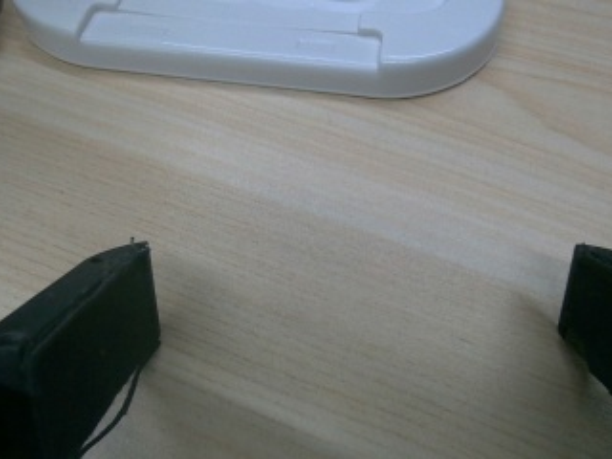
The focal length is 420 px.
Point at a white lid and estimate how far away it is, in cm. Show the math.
Location: (375, 48)
Endpoints: (43, 48), (492, 48)
Size in pixels = 492 - 43 = 449 px
Actual size ~ 14.5 cm
Distance from the camera = focal length * actual size / size in pixels = 420 * 14.5 / 449 = 13.6 cm
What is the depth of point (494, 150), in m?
0.121
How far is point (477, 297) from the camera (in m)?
0.101
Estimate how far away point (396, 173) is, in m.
0.118
